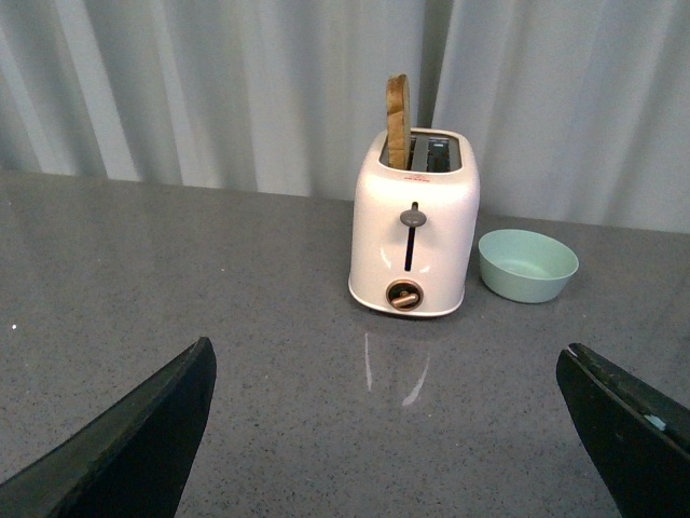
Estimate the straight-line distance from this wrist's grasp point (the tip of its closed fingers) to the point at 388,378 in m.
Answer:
0.327

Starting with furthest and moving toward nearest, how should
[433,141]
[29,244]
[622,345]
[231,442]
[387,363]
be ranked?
[29,244]
[433,141]
[622,345]
[387,363]
[231,442]

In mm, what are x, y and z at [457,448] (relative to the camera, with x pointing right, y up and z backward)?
(93, -150, -352)

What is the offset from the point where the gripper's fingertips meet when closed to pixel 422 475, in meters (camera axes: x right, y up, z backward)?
(0.051, -0.141, -0.229)

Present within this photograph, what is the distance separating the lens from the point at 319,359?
0.433 m

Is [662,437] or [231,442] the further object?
[231,442]

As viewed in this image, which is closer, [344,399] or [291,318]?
[344,399]

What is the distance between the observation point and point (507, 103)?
655mm

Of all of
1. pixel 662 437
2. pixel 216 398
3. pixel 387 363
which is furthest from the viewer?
pixel 387 363

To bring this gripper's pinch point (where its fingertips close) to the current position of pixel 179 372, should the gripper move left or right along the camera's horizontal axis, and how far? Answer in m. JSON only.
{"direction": "left", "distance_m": 0.041}

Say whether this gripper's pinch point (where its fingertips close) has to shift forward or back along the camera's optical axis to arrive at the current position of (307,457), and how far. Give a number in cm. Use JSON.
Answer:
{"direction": "forward", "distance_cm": 23.9}

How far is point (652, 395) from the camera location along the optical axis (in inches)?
3.12

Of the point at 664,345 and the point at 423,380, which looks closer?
the point at 423,380

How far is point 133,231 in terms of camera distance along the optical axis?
662 millimetres

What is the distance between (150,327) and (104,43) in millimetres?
503

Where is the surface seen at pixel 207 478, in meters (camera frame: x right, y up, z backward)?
(-0.103, -0.161, -0.322)

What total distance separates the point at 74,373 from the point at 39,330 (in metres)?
0.096

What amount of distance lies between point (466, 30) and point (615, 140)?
293mm

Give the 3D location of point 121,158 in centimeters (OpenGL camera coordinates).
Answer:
(-41.5, 19.9, -79.5)

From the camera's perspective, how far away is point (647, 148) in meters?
0.659

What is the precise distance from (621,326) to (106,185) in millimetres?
870

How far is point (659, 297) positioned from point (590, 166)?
9.77 inches

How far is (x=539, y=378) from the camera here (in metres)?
0.420

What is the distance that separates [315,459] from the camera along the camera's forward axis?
13.34 inches

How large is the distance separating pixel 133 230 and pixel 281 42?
363mm

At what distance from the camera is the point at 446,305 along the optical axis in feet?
1.539

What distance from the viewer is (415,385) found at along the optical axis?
408 mm
